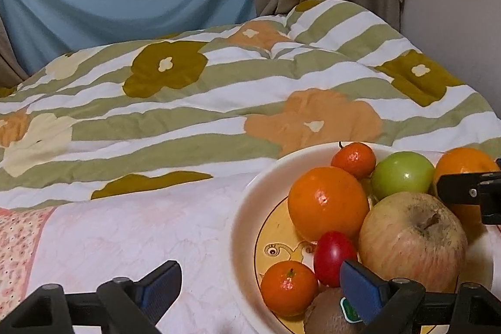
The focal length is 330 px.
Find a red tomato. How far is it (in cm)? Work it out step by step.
Location: (334, 248)
Edges: (318, 279), (345, 236)
Size in pixels = sqrt((345 - 318)**2 + (279 - 236)**2) = 51 px
True size ~ 3.2 cm
Depth = focal length * true size / size in pixels = 330 * 3.2 / 51 = 20.7 cm
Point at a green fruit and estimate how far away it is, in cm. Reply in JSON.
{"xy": [404, 171], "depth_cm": 23.0}
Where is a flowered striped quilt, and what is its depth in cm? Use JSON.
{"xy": [117, 118], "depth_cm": 71.7}
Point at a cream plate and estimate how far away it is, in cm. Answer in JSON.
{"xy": [262, 238], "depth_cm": 25.6}
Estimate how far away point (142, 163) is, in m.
0.63
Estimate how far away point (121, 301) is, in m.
0.09
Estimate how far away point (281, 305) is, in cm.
19.8
